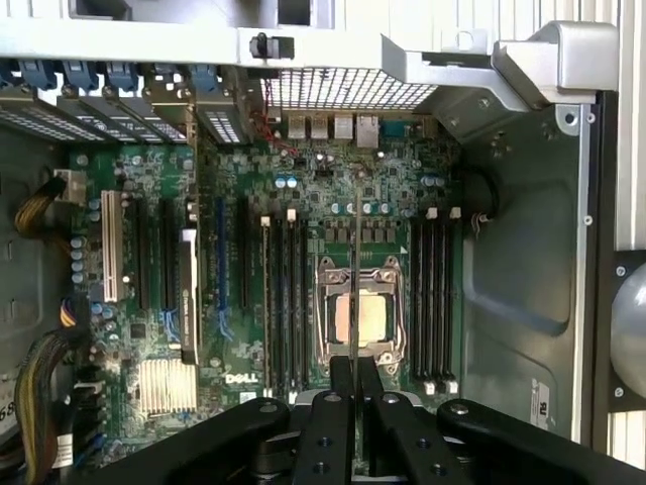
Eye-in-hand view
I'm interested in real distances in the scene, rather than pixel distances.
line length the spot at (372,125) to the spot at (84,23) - 194 mm
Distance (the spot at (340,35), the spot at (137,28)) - 88 mm
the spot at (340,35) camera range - 177 mm
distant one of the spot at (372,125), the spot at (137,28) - the spot at (372,125)
